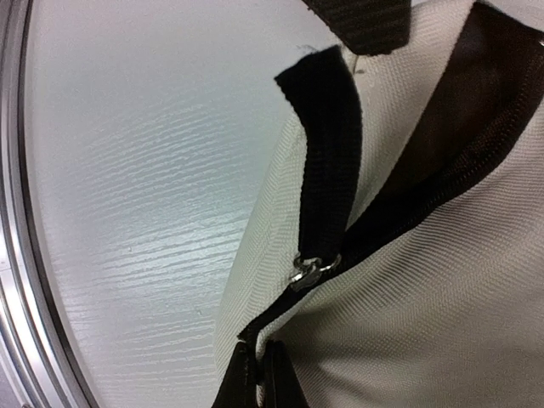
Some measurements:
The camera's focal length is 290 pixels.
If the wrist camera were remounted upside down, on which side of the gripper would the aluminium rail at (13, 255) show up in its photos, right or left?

right

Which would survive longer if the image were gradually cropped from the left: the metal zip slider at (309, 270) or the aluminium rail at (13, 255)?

the metal zip slider

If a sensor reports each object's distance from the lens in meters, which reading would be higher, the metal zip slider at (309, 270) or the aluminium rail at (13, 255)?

the aluminium rail

